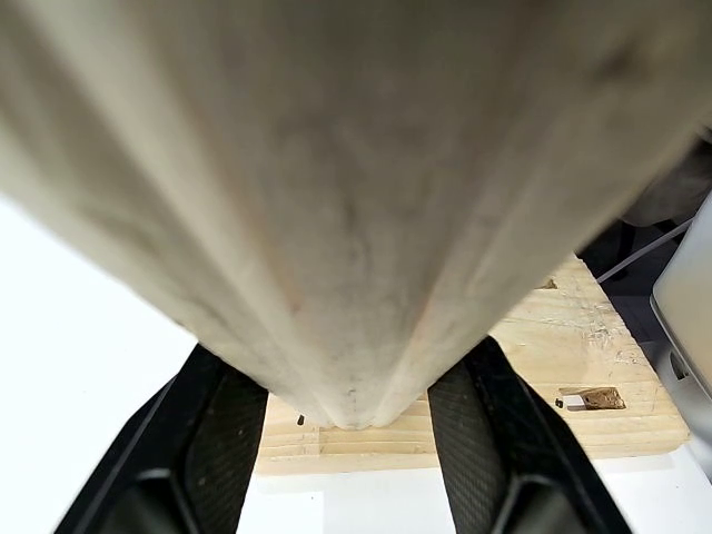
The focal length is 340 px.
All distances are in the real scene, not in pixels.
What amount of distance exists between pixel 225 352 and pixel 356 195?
41 millimetres

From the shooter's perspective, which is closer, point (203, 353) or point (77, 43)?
point (77, 43)

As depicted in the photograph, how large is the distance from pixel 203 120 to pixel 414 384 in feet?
0.203

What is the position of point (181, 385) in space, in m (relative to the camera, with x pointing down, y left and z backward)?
(0.017, 0.031, -0.061)

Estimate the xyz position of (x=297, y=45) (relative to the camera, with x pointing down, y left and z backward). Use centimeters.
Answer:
(-1.9, 0.5, -2.7)

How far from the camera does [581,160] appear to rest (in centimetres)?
3.4

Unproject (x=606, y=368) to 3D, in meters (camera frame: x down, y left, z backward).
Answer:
(0.040, -0.130, -0.176)

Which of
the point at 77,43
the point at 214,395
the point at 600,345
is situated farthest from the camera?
the point at 600,345

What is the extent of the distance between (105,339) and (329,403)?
20.3 cm

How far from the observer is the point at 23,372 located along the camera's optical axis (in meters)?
0.195

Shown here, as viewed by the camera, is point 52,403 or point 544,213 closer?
point 544,213

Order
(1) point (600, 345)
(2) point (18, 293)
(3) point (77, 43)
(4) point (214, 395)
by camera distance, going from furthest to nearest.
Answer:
(2) point (18, 293)
(1) point (600, 345)
(4) point (214, 395)
(3) point (77, 43)

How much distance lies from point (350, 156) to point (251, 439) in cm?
6.5

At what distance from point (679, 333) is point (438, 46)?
28.3cm

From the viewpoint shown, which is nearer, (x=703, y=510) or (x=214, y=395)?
(x=214, y=395)

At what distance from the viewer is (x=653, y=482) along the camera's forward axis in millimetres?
198

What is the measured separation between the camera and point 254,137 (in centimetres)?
3.1

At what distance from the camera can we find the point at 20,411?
0.599 feet

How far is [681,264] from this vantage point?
0.218 metres

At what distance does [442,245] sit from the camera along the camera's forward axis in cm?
4.0

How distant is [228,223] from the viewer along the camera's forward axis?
37 mm

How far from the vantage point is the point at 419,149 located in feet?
0.104

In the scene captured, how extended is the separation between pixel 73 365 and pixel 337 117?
246mm
